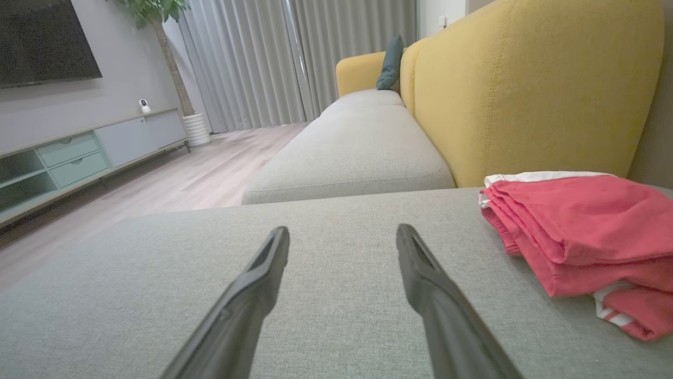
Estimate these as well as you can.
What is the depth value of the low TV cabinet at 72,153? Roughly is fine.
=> 75 inches
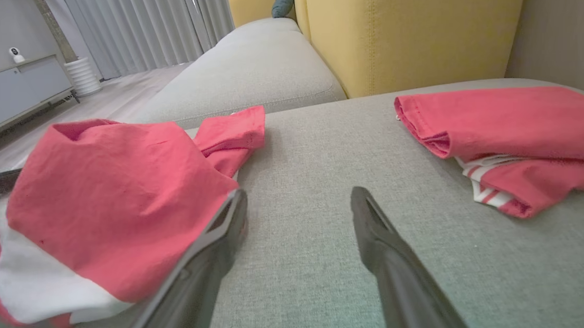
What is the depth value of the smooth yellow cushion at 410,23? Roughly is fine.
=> 19 inches
